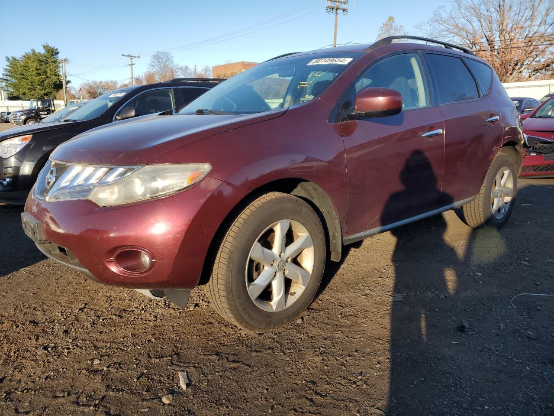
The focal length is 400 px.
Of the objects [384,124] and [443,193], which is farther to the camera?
[443,193]

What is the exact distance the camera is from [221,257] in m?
2.18

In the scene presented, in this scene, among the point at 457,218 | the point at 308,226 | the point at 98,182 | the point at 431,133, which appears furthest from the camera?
the point at 457,218

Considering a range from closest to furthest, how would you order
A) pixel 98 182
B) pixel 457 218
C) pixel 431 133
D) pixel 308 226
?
pixel 98 182
pixel 308 226
pixel 431 133
pixel 457 218

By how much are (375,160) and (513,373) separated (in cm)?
150

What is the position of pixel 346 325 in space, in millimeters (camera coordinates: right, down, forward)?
(443, 747, 2566)

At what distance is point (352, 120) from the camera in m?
2.73

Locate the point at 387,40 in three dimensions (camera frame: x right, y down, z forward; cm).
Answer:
(92, -139, 335)

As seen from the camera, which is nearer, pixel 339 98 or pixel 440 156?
pixel 339 98

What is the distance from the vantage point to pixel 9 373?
210 cm

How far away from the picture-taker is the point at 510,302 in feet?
9.33

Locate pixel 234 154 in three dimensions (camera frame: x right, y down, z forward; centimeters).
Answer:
(-23, -29, 219)

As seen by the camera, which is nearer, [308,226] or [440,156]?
[308,226]

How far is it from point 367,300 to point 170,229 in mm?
1571

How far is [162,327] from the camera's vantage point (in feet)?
8.43

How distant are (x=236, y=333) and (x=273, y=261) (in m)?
0.54

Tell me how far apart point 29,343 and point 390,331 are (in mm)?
2157

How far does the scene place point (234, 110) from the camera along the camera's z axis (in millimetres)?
2971

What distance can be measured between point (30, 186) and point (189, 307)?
3.32 meters

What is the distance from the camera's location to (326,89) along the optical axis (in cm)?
276

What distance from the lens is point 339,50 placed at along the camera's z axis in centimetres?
334

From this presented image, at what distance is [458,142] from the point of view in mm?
3512

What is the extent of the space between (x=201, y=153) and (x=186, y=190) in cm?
22
